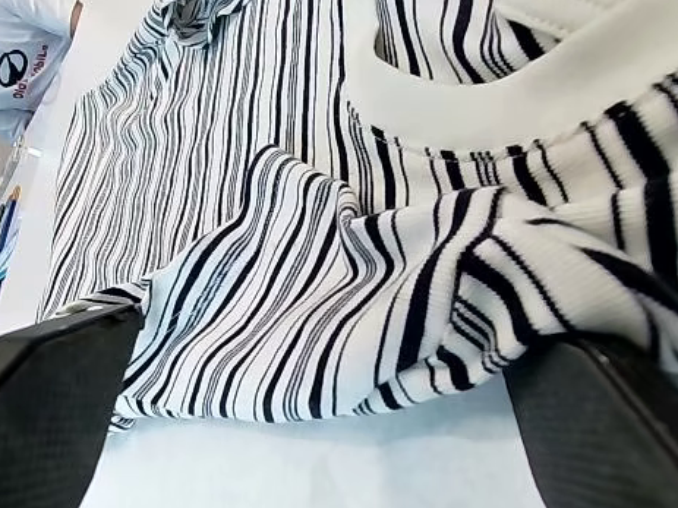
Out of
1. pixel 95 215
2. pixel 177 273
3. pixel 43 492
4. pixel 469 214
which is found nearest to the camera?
pixel 43 492

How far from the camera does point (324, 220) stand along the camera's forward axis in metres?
0.135

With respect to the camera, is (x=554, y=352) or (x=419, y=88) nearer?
(x=554, y=352)

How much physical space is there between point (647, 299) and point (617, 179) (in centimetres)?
2.3

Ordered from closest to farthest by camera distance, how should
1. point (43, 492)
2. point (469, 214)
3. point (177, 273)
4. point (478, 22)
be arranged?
1. point (43, 492)
2. point (469, 214)
3. point (478, 22)
4. point (177, 273)

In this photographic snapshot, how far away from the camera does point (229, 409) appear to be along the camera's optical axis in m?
0.136

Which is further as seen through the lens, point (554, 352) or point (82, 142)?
point (82, 142)

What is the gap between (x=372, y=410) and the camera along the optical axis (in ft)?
0.332

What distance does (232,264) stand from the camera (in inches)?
6.27

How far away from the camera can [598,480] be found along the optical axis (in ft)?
0.190

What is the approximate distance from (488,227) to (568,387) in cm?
2.8

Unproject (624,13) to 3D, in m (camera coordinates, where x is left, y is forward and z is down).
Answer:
(-0.048, 0.080, -0.040)

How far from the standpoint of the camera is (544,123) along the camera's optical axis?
9.3 cm

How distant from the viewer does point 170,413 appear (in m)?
0.168

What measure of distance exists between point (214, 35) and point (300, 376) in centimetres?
23.8

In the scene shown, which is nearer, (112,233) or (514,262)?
(514,262)

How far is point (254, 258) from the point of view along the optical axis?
6.03 inches

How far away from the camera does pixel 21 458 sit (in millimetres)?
57

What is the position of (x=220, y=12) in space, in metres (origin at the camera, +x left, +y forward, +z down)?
(0.068, 0.267, -0.136)

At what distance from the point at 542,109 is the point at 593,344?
0.052 metres

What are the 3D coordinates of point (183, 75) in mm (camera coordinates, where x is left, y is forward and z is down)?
(99, 294, -113)

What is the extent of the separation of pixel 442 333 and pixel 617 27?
60mm

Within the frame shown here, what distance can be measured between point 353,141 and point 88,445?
110mm
